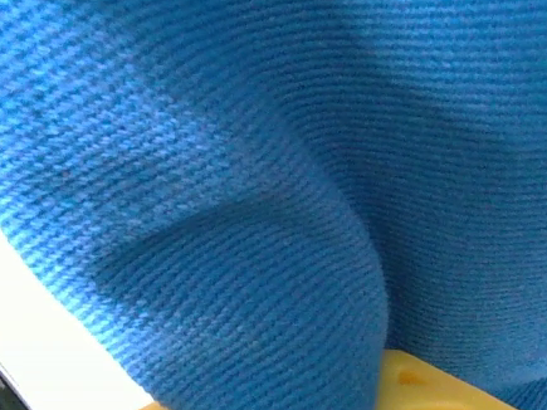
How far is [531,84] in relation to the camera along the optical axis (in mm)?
63

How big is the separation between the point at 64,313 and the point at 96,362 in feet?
0.121

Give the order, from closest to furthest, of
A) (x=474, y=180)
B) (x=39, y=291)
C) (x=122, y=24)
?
1. (x=122, y=24)
2. (x=474, y=180)
3. (x=39, y=291)

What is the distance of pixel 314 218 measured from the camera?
2.53 inches

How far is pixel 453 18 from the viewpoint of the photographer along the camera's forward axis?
0.060 meters

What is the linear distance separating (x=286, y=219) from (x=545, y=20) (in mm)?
41

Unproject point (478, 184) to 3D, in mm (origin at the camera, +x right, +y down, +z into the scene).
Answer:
(32, -3, 73)

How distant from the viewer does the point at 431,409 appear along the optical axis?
0.068 metres

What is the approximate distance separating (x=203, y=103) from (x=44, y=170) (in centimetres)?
1.8

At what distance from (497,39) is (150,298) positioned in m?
0.053

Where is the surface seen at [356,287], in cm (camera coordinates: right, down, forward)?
(1.1, 1.1, 6.4)

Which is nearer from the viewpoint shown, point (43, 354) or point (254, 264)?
point (254, 264)

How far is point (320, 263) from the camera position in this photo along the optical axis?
0.204ft

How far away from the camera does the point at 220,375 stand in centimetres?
5.9

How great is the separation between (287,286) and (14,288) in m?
0.358

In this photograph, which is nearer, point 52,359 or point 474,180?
point 474,180

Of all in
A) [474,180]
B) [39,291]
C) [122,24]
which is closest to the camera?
[122,24]

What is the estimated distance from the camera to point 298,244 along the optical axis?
2.45 inches

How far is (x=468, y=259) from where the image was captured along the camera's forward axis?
8.2 cm

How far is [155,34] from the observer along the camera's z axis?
5.4cm

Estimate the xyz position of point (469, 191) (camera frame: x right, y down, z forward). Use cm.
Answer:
(3.1, -0.2, 7.5)

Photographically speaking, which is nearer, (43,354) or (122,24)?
(122,24)

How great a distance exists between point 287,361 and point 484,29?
0.048 meters
